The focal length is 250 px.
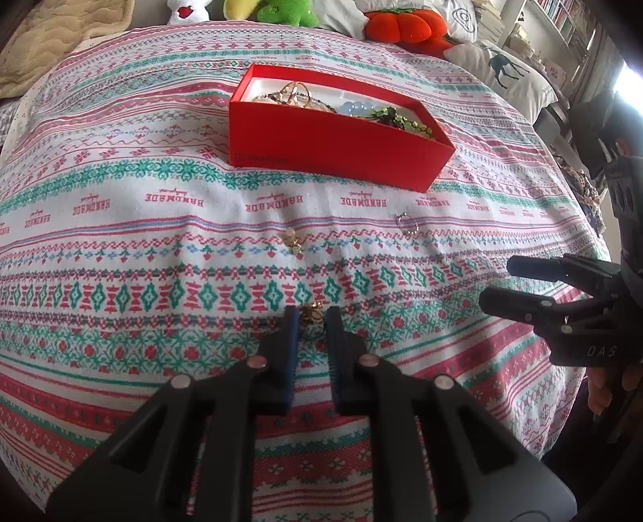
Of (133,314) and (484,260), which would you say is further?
(484,260)

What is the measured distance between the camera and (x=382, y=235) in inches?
6.81

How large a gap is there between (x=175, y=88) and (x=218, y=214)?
0.654ft

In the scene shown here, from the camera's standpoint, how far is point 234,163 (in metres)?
0.175

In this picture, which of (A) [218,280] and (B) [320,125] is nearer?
(A) [218,280]

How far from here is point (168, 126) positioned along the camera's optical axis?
166 millimetres

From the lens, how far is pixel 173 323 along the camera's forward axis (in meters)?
0.106

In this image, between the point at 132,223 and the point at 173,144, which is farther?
the point at 173,144

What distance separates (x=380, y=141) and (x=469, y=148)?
9.67 inches

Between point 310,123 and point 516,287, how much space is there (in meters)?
0.223

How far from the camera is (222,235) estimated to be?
140 millimetres

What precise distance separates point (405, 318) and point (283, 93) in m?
0.195

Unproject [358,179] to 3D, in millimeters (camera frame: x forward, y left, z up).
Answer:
(195, -39, 61)

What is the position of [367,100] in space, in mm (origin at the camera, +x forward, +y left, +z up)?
(204, -55, 149)

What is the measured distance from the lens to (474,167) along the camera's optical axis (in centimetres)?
26.8

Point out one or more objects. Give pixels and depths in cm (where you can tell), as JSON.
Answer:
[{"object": "window", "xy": [631, 86]}, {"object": "bedspread", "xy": [121, 225], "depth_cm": 12.2}]

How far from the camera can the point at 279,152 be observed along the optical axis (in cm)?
17.0

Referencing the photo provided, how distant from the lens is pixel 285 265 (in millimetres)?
142
